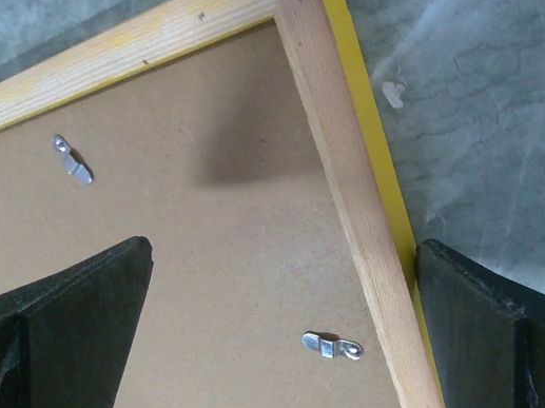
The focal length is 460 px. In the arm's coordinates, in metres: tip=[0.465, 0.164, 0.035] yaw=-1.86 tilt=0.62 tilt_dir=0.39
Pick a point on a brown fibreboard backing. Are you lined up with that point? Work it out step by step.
Brown fibreboard backing: at (191, 139)
Spot straight below the gripper: (303, 226)
Offset right in the image ≈ -0.044 m
Offset up in the image ≈ 0.026 m
Image right, in the arm's axes = (cos(yaw), sin(yaw)) = (cos(-1.86), sin(-1.86)) = (-0.285, -0.958)
Image up, in the arm's axes = (-sin(yaw), cos(yaw)) = (0.958, -0.285)
Move = offset right * image right + offset up * image up = -0.044 * (-0.285, -0.958) + 0.026 * (0.958, -0.285) = (0.037, 0.035) m
New position = tip + move = (0.465, 0.164) + (0.037, 0.035) = (0.502, 0.199) m
Distance to move = sqrt(0.037^2 + 0.035^2) = 0.051 m
Lined up (within 0.02 m)? 0.051 >= 0.02, so no
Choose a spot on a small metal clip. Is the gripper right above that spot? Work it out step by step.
Small metal clip: at (333, 347)
Spot straight below the gripper: (303, 226)
Offset right in the image ≈ 0.013 m
Offset up in the image ≈ -0.050 m
Image right, in the arm's axes = (cos(yaw), sin(yaw)) = (cos(-1.86), sin(-1.86)) = (-0.285, -0.958)
Image up, in the arm's axes = (-sin(yaw), cos(yaw)) = (0.958, -0.285)
Move = offset right * image right + offset up * image up = 0.013 * (-0.285, -0.958) + (-0.050) * (0.958, -0.285) = (-0.052, 0.002) m
New position = tip + move = (0.465, 0.164) + (-0.052, 0.002) = (0.413, 0.166) m
Distance to move = sqrt((-0.052)^2 + 0.002^2) = 0.052 m
Lined up (within 0.02 m)? 0.052 >= 0.02, so no
